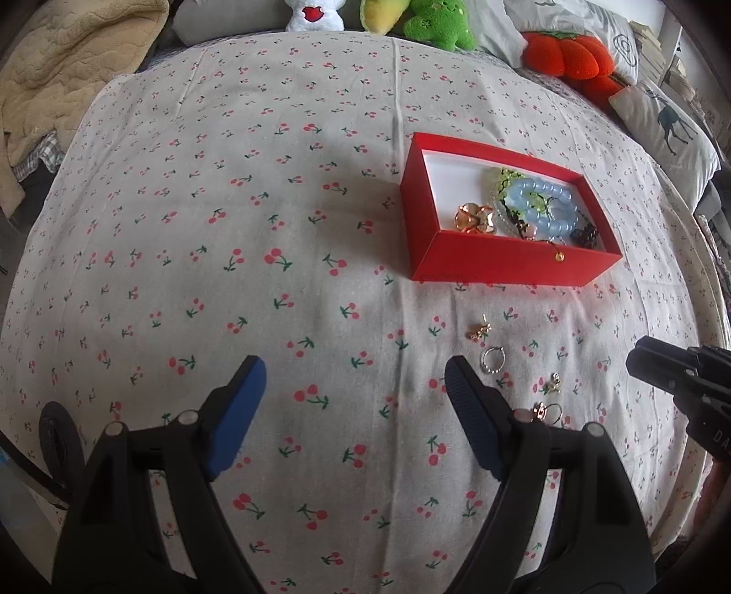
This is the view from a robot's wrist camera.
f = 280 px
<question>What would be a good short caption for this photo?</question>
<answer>Gripper over jewelry and a red box</answer>
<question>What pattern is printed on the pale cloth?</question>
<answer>The cloth is printed with small red cherries with green stems and leaves.</answer>
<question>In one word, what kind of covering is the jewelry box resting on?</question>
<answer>Fabric</answer>
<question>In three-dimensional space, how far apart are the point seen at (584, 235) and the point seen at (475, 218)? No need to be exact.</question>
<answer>4 inches</answer>
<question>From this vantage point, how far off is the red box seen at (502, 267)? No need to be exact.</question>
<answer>7 inches</answer>
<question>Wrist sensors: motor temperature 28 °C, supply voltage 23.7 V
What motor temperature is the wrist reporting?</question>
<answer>28 °C</answer>
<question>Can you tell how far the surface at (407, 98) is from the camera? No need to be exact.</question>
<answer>11 inches</answer>
